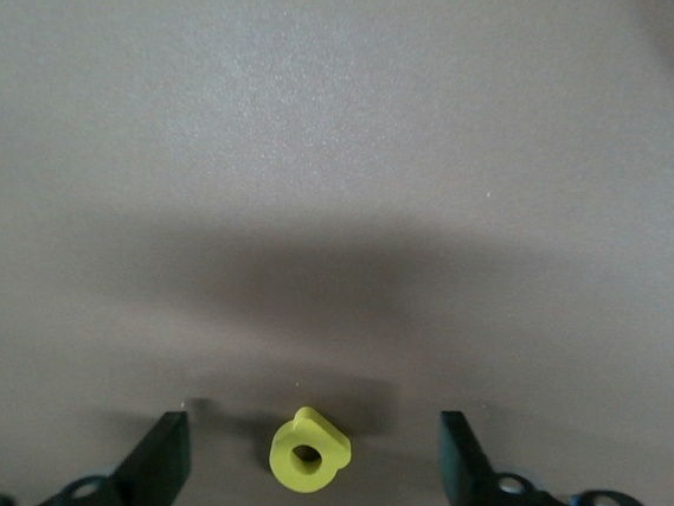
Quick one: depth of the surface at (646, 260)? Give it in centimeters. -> I'd estimate 16.0 cm.
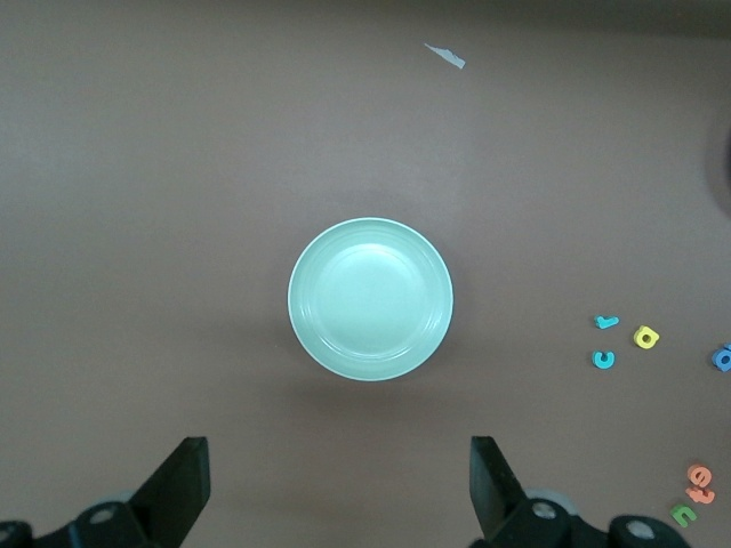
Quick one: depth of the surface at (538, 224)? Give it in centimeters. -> I'd estimate 54.6 cm.
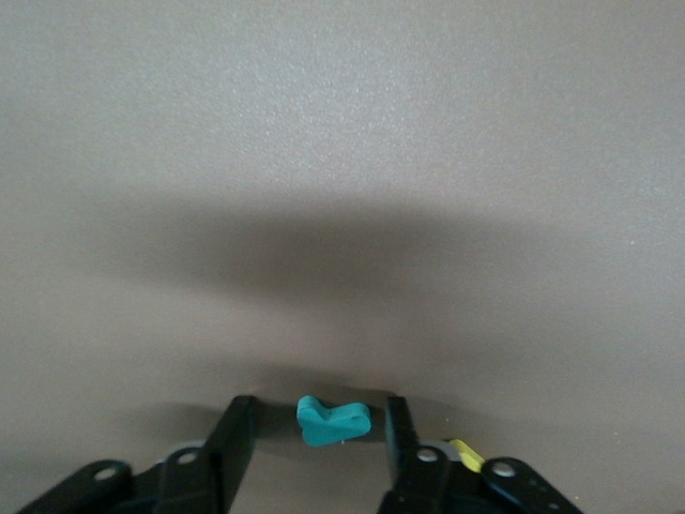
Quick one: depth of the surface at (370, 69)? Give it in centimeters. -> I'd estimate 13.1 cm.
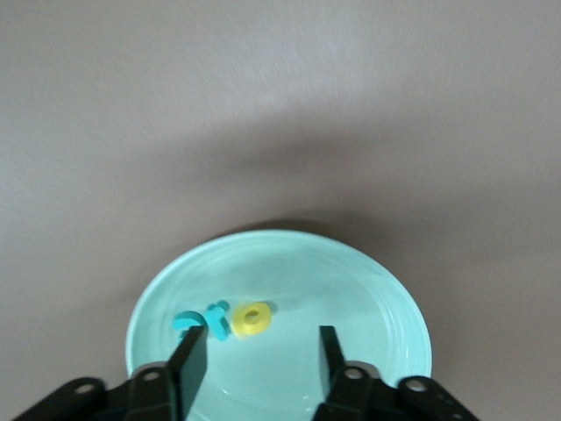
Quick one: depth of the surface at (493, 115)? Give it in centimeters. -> I'd estimate 19.1 cm.
